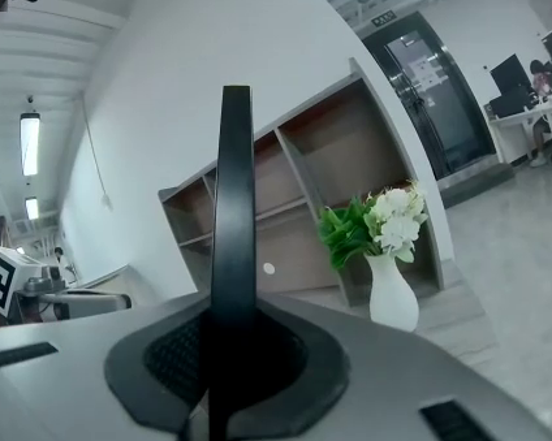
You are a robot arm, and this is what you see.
Taking depth into account, point (x=91, y=81) and point (x=126, y=111) are 91.9cm apart.
From the viewpoint of this photo, point (x=126, y=111) is 91.0cm away.
Between point (x=418, y=250) and point (x=266, y=207), the lens is nearest to point (x=418, y=250).
